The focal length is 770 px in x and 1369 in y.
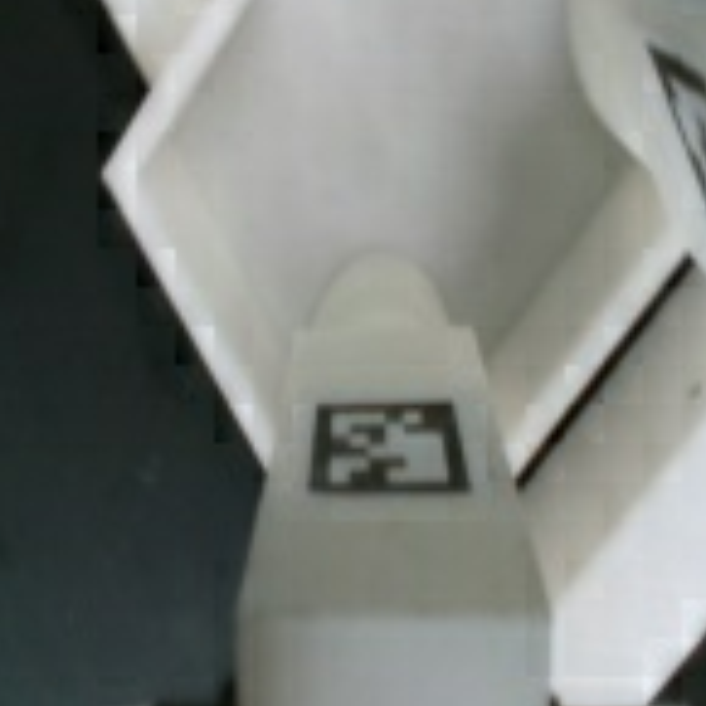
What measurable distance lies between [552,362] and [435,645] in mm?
72

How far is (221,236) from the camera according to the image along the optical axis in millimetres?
156

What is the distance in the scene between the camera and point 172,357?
16.5cm

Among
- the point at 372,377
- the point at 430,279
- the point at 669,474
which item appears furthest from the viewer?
the point at 430,279

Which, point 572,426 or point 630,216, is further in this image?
point 572,426

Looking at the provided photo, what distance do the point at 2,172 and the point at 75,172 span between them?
0.049 feet

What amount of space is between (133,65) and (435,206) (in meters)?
0.063

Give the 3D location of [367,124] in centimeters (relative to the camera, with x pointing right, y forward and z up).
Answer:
(0.3, 15.2, 2.6)

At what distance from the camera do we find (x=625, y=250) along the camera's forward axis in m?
0.135

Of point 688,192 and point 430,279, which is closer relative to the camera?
point 688,192

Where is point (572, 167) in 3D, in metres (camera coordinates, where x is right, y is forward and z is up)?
(0.043, 0.153, 0.021)

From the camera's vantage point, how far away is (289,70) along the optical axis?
0.151 m

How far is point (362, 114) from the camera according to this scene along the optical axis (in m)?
0.152

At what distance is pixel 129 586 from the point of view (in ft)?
0.572

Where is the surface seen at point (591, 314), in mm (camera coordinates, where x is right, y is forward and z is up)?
(41, 133, 4)

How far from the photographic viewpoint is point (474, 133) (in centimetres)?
15.2

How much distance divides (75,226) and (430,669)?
0.376 feet

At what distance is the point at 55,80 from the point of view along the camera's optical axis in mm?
154

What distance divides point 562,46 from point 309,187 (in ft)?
0.169

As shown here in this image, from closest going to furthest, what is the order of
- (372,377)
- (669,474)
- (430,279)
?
1. (372,377)
2. (669,474)
3. (430,279)

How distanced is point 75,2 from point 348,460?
95 mm

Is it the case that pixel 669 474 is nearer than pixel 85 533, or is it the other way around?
pixel 669 474

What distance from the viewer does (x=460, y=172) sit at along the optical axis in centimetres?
15.4
